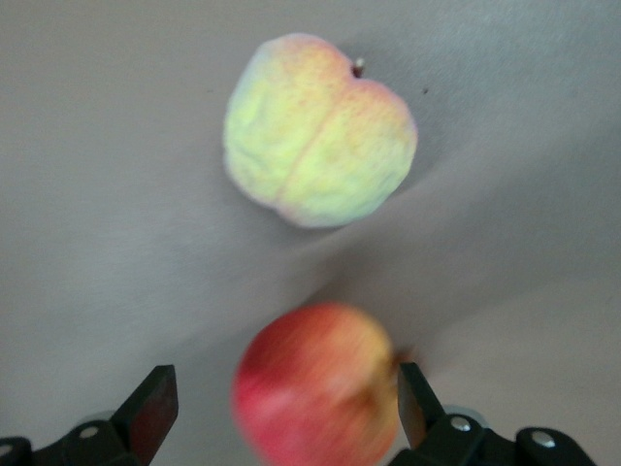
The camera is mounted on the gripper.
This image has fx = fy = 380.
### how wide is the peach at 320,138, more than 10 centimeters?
nope

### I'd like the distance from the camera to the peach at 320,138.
I'd estimate 12.4 centimeters.

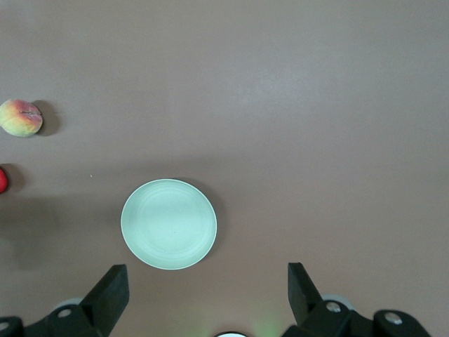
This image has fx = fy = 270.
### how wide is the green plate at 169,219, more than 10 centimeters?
yep

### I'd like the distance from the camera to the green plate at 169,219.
I'd estimate 64.4 centimeters.

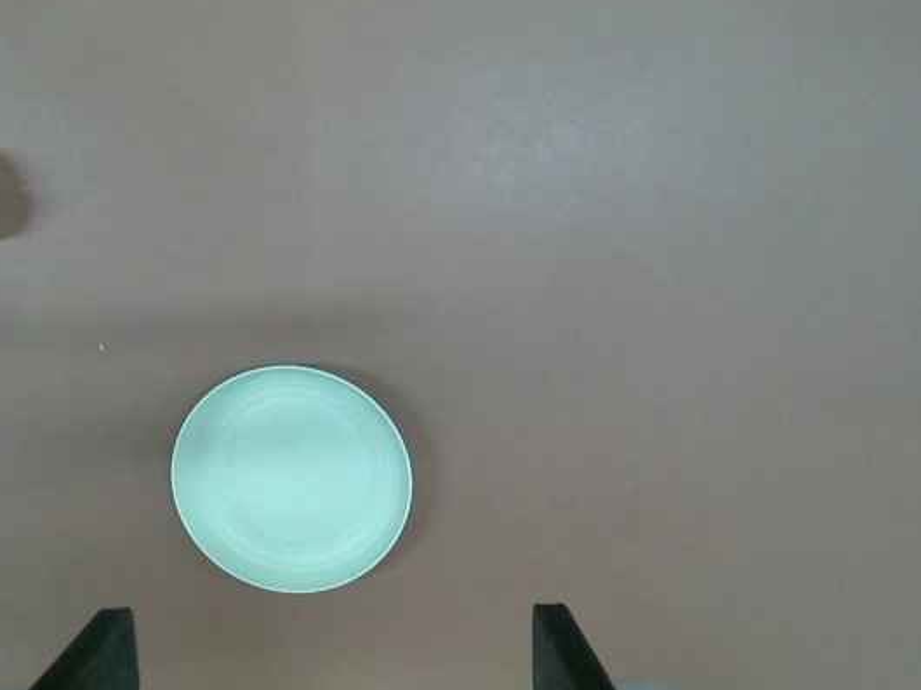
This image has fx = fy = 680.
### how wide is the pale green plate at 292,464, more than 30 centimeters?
nope

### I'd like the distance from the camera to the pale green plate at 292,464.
I'd estimate 63.4 centimeters.

